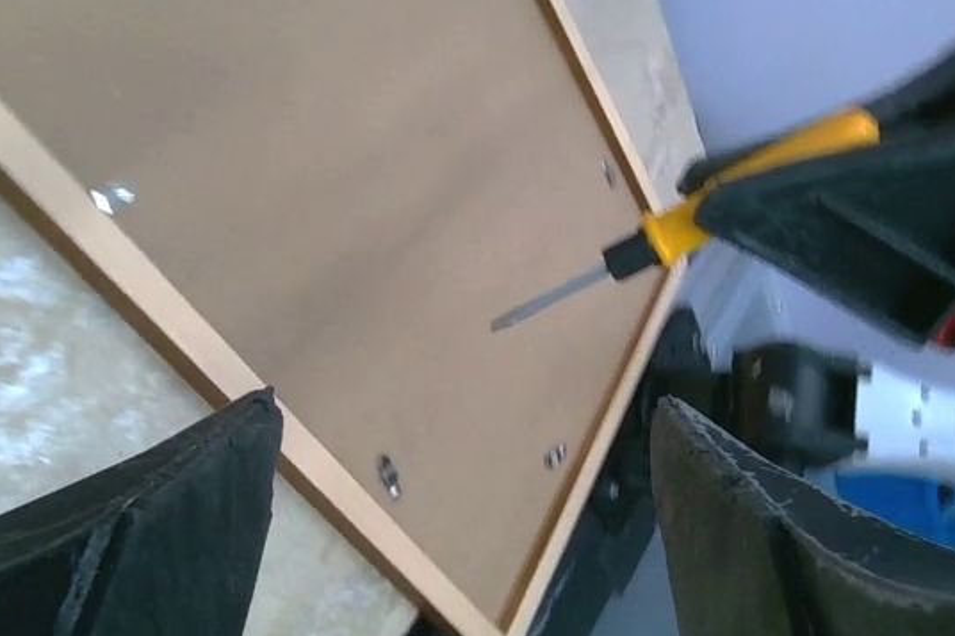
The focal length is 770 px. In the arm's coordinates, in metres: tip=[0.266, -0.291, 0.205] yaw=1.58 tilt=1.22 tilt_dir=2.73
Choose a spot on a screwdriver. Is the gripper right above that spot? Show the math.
Screwdriver: pixel (665, 239)
Spot straight below the gripper: (87, 418)
Offset right in the picture: about 0.087 m
Offset up in the picture: about 0.052 m
Picture right, in the arm's axes = (cos(yaw), sin(yaw)) = (cos(1.58), sin(1.58)) = (-0.009, 1.000)
Picture up, in the arm's axes = (-sin(yaw), cos(yaw)) = (-1.000, -0.009)
Move = offset right * picture right + offset up * picture up = 0.087 * (-0.009, 1.000) + 0.052 * (-1.000, -0.009) = (-0.053, 0.087) m
Goal = tip + move = (0.266, -0.291) + (-0.053, 0.087) = (0.213, -0.204) m
Distance to move = sqrt((-0.053)^2 + 0.087^2) = 0.102 m
Lined up (within 0.02 m)? 0.102 >= 0.02, so no
